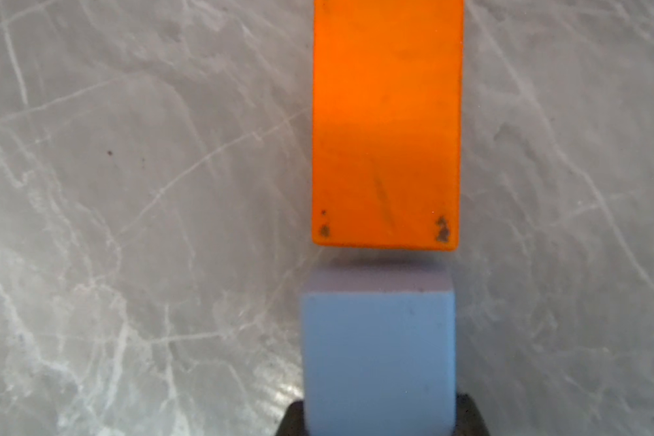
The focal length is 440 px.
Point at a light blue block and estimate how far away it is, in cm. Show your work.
Position in the image: (376, 316)
Endpoints: (306, 422), (454, 420)
Size in pixels = sqrt((454 - 306)^2 + (422 - 420)^2) = 148 px
True size: about 2.8 cm
Distance = focal length * true size / size in pixels = 440 * 2.8 / 148 = 8.3 cm
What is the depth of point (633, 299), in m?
0.10
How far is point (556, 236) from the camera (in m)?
0.10
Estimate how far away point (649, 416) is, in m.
0.10
